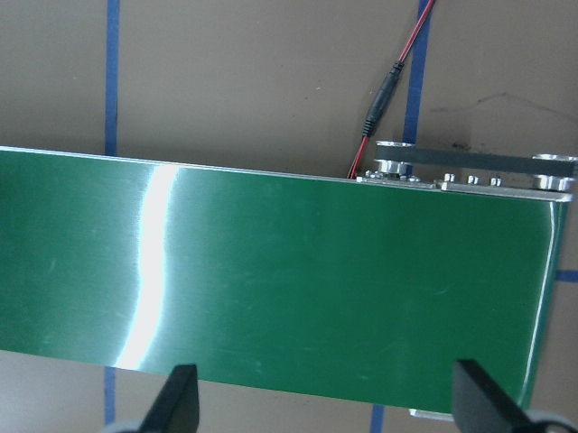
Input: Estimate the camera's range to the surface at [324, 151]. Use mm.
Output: 331
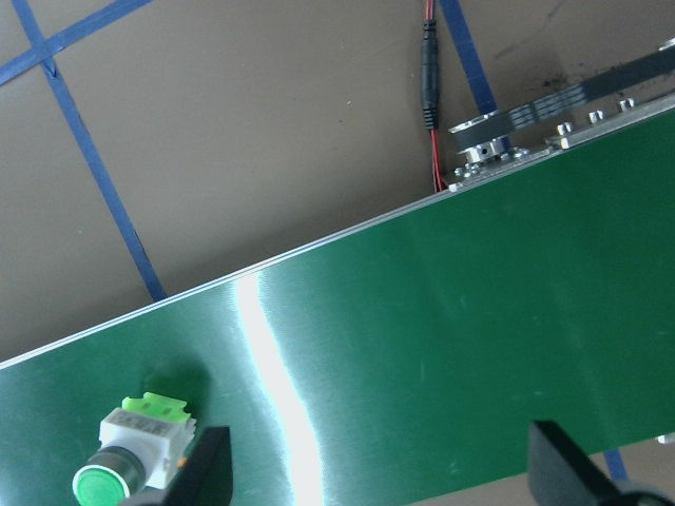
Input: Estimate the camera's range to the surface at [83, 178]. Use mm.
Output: 322
